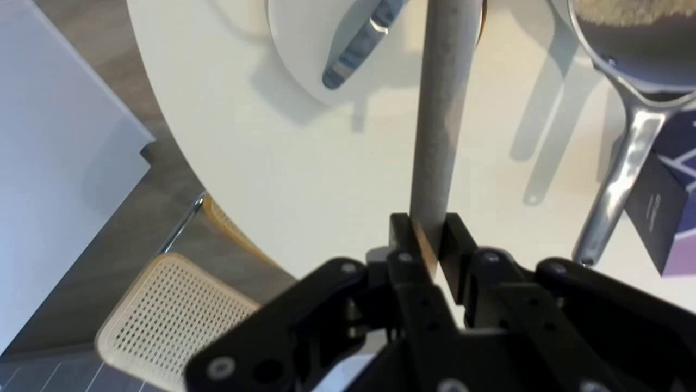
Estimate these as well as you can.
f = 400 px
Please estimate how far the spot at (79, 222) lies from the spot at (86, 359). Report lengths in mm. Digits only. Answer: 1908
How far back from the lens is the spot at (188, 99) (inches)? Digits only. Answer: 18.6
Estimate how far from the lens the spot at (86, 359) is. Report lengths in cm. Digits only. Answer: 254.4
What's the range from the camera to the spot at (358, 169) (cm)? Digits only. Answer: 51.4
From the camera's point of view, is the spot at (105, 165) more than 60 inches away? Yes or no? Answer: No
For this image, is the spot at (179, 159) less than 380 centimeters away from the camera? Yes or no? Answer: Yes
